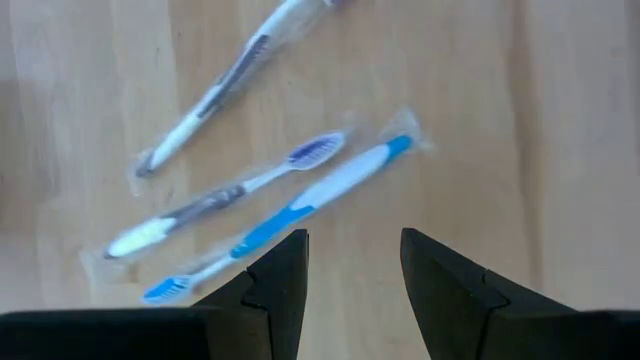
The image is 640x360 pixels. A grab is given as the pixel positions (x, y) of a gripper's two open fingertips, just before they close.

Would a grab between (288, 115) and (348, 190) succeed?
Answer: Yes

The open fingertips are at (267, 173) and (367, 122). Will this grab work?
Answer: Yes

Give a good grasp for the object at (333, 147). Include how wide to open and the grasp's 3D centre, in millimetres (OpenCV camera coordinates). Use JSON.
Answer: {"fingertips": [[294, 105], [340, 201]], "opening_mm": 59, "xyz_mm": [-3, -17, 176]}

